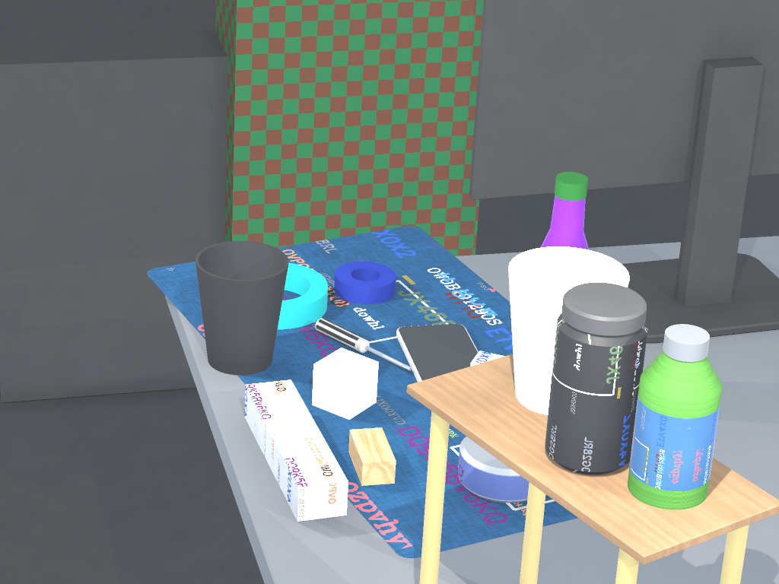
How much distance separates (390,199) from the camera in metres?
3.446

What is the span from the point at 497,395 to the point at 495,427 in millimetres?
49

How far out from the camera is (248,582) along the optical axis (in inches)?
120.95

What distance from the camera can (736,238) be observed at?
7.176 ft

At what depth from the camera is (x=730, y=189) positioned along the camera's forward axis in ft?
7.078

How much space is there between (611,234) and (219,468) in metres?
1.232

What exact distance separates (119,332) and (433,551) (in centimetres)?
197.0

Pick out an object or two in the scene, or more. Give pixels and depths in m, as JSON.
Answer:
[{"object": "block", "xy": [372, 456], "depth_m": 1.866}, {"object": "cube", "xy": [344, 383], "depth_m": 1.958}]

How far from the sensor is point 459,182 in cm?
346.5

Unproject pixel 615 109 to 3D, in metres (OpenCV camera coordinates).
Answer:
(0.230, -0.185, 2.102)

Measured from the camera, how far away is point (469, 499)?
1855mm

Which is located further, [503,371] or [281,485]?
[281,485]

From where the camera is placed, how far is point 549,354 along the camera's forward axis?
1497mm

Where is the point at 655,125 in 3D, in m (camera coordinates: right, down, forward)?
(0.273, -0.171, 2.125)

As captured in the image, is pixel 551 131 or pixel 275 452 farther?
pixel 551 131

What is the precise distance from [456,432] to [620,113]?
386mm

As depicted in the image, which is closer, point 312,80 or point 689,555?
point 689,555

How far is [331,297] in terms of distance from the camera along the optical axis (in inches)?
86.76
